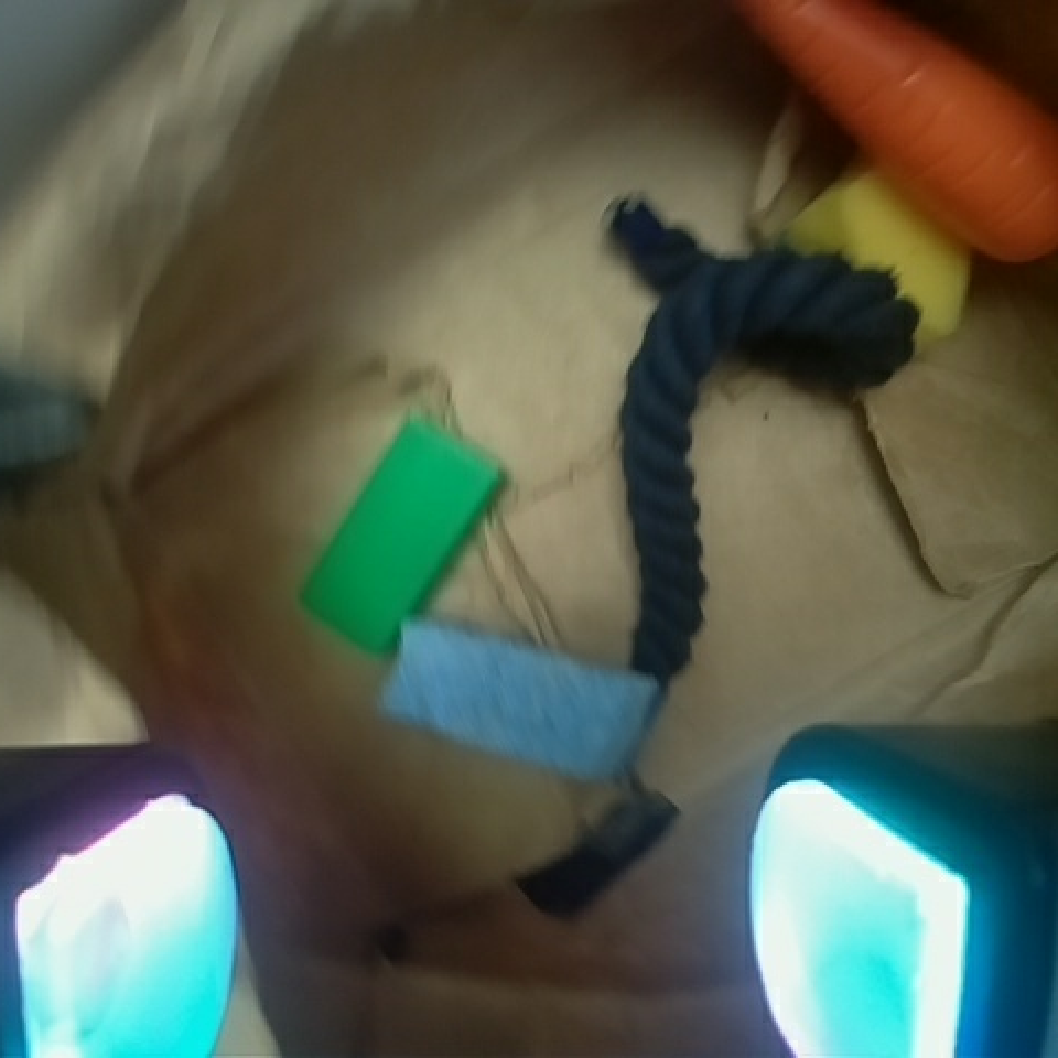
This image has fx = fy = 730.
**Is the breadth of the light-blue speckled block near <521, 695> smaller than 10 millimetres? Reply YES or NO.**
NO

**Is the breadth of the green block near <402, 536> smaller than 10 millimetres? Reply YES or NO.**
NO

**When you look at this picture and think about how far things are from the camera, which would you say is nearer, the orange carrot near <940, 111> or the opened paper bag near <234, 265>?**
The orange carrot.

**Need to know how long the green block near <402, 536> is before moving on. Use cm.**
That's around 6.2 centimetres.

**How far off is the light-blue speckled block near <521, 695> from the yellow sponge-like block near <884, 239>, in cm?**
Just about 13.4 centimetres.

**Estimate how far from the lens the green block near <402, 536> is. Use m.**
Around 0.190 metres.

